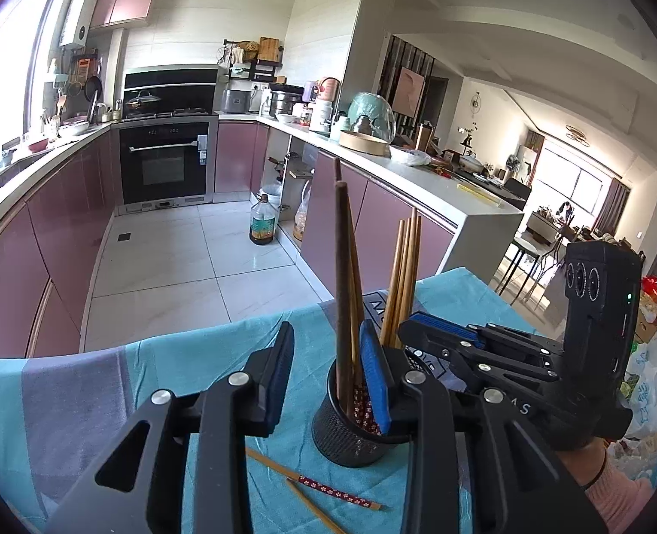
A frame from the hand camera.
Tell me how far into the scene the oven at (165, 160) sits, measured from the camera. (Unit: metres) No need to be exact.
Its depth is about 1.7 m.
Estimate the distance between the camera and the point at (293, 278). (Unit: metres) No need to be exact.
Estimated at 1.6 m.
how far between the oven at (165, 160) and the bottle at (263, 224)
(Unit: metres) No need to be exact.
Estimated: 1.1 m.
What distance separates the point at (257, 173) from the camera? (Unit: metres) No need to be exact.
The point at (257, 173) sits about 2.2 m away.
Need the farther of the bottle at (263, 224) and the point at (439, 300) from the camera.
That's the bottle at (263, 224).
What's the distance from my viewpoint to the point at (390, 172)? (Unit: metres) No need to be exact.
Depth: 0.9 m.
